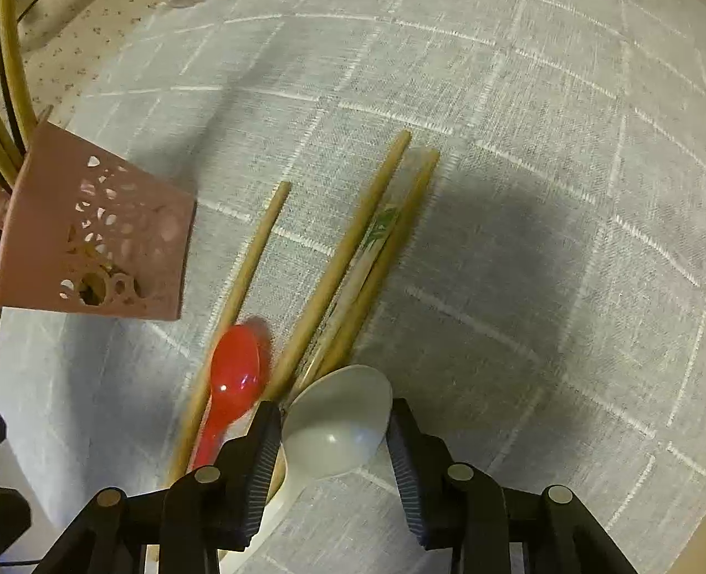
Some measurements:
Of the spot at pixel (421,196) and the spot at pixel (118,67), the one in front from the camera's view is the spot at pixel (421,196).
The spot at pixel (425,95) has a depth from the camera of 5.6 inches.
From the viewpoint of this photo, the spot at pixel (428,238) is 5.2 inches away.
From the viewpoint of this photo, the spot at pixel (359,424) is 4.3 inches away.
